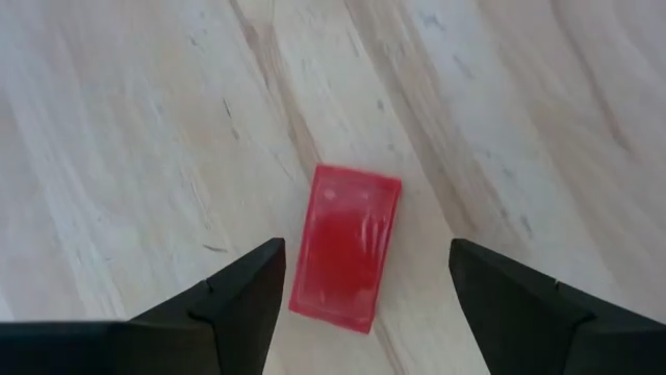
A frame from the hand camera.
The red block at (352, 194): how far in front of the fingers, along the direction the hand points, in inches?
1.0 inches

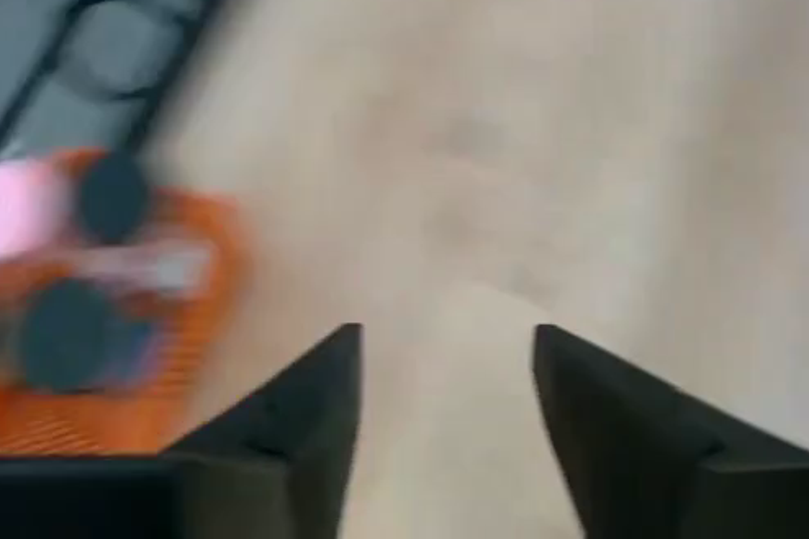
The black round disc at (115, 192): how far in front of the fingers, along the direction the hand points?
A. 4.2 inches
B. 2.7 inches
A

